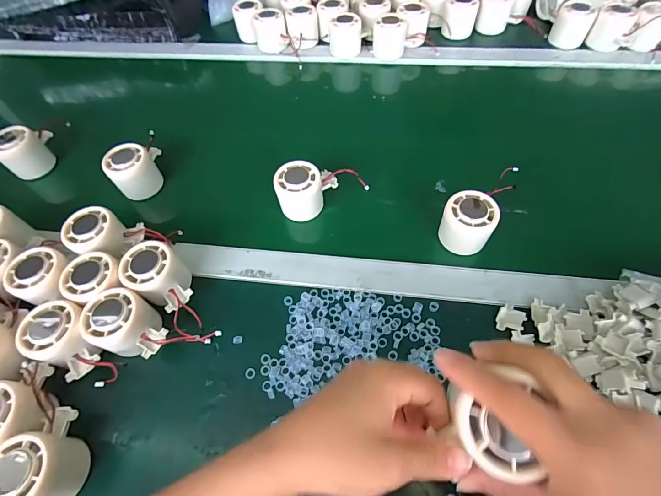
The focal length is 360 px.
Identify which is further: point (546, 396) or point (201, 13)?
point (201, 13)

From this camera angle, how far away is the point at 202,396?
35.2cm

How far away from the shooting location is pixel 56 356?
0.338 metres

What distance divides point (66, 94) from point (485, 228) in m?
0.924

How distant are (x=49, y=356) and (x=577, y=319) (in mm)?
503

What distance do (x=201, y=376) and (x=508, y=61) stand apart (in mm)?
672

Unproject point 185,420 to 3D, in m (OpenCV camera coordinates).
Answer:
(-0.135, 0.161, 0.341)

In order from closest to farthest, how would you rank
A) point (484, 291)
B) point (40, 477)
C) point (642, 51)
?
point (40, 477) → point (484, 291) → point (642, 51)

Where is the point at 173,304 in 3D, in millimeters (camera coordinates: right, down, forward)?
(-163, 58, 377)

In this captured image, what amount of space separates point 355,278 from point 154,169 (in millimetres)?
309

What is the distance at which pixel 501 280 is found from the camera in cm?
39.2

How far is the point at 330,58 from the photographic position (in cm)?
63.5

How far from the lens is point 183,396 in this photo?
1.158ft

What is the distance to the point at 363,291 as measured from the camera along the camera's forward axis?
39.5 centimetres

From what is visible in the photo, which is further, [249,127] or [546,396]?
[249,127]

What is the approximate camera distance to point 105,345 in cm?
33.7

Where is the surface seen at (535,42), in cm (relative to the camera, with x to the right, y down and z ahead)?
(36.9, -37.0, 63.2)

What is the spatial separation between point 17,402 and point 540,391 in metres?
0.396

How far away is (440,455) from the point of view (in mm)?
201

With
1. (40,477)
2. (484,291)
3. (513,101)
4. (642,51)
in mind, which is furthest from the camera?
(513,101)

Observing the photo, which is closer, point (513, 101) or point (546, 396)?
point (546, 396)

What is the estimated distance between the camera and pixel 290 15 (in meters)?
0.622

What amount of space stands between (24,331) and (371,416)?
33.8 cm
